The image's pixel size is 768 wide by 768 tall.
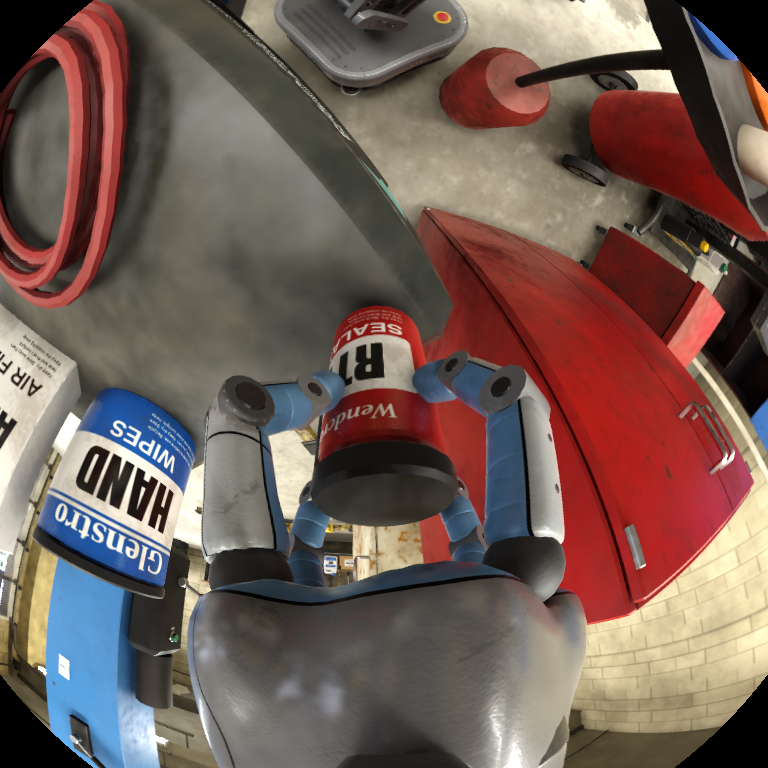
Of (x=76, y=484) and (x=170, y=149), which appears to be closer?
(x=170, y=149)

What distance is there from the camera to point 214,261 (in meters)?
0.136

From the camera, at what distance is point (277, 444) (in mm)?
2043

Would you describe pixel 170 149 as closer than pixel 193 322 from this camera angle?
Yes

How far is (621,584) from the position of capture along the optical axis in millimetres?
142

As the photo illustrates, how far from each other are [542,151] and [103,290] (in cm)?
133.4

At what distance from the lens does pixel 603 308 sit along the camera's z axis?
1.938 feet

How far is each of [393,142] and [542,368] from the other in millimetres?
966

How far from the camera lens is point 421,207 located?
963 mm

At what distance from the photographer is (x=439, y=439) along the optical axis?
10.2 cm

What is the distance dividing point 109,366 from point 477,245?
0.735 metres

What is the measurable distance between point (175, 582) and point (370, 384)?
31.64 inches

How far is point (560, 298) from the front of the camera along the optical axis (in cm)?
51.1

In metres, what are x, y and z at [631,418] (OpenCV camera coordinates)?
(0.312, 0.044, 0.271)

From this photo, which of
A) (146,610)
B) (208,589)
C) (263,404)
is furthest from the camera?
(208,589)

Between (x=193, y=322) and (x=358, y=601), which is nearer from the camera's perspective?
(x=358, y=601)

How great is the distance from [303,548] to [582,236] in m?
1.516

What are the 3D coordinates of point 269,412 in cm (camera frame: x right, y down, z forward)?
(-2.8, 0.7, 6.7)

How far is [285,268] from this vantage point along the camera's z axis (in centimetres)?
14.5

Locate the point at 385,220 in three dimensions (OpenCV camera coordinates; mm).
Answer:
(1, -89, 141)

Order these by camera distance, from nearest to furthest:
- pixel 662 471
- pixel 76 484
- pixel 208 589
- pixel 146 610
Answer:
pixel 76 484 → pixel 662 471 → pixel 146 610 → pixel 208 589

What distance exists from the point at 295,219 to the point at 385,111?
1.024 m

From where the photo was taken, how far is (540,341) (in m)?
0.339
